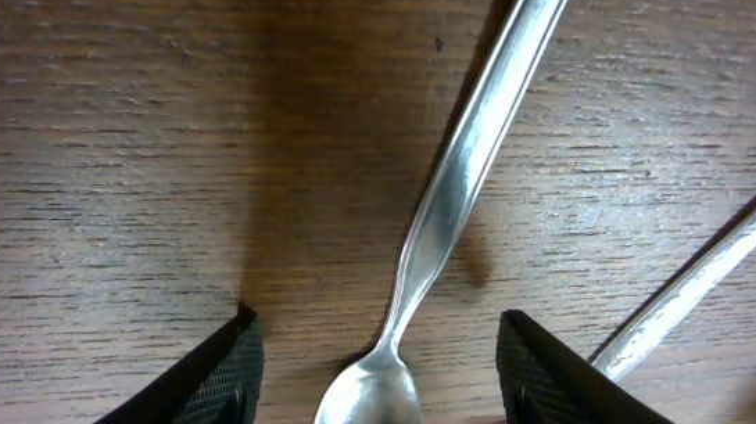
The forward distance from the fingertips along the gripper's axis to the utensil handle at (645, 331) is 13 millimeters.
